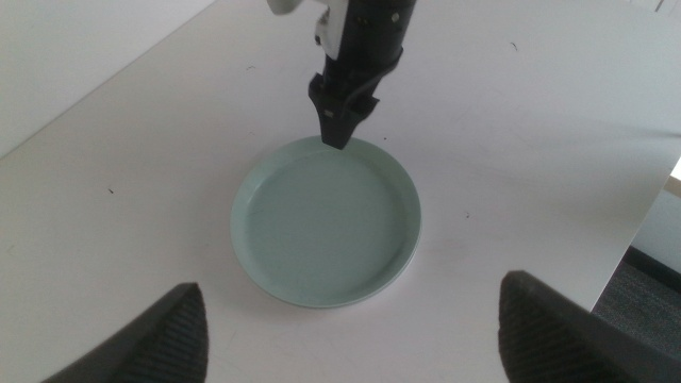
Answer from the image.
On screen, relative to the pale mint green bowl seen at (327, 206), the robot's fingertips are lower.
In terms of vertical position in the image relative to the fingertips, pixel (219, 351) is further down.
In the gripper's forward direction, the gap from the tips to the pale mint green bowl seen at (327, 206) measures 36.8 cm.
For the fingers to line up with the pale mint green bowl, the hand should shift 1.8 cm left.
